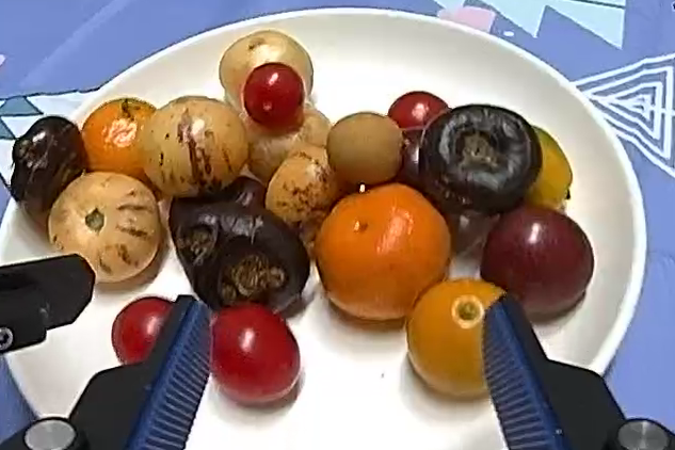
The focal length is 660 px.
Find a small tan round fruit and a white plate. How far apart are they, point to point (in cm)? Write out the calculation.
Small tan round fruit: pixel (363, 143), depth ~ 22.6 cm
White plate: pixel (363, 446), depth ~ 19.7 cm
Gap in the image plane ~ 9.8 cm
Depth gap = 22.6 - 19.7 = 2.9 cm
Total distance = sqrt(gap in the image plane**2 + depth gap**2) = sqrt(9.8**2 + 2.9**2) = 10.2 cm
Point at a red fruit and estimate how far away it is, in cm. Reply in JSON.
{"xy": [256, 354], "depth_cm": 19.9}
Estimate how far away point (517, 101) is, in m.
0.30
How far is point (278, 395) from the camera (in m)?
0.20
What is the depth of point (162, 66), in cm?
32.6
